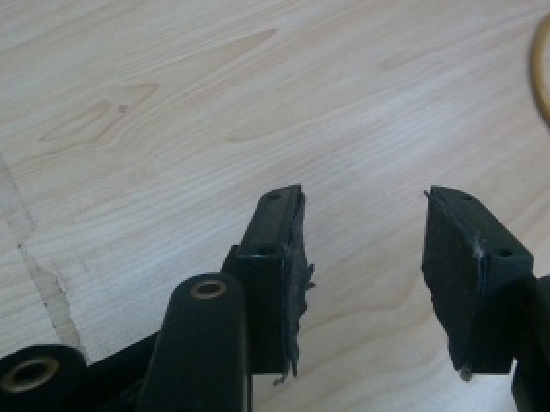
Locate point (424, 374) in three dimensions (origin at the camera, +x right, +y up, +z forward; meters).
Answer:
(0.060, -0.068, 0.163)

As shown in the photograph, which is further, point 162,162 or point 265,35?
point 265,35

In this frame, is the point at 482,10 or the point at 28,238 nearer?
the point at 28,238

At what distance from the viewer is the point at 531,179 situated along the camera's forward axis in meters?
0.193

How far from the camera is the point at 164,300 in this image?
0.599 feet

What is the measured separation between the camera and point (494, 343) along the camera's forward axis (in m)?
0.075

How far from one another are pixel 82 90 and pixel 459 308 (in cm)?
21.6

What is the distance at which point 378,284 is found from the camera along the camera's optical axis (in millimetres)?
179

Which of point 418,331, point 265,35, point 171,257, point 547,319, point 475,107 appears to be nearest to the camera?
point 547,319

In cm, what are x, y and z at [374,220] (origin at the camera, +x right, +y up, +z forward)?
(4.6, -0.7, 19.1)

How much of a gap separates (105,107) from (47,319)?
105 millimetres

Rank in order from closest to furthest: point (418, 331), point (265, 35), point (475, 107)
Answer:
point (418, 331) < point (475, 107) < point (265, 35)

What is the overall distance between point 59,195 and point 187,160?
60 mm

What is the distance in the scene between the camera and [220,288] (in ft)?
0.244

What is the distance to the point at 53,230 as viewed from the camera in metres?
0.199

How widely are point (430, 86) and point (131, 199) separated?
162 mm

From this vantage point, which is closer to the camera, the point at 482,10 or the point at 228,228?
the point at 228,228

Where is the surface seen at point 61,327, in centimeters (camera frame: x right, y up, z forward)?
(-8.6, -4.9, 18.1)

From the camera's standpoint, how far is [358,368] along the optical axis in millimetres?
166

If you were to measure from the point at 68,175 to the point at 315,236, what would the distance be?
119 millimetres

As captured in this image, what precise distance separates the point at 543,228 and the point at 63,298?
21.5 centimetres

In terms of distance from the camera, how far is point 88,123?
220 mm

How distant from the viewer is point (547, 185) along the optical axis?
0.191 metres
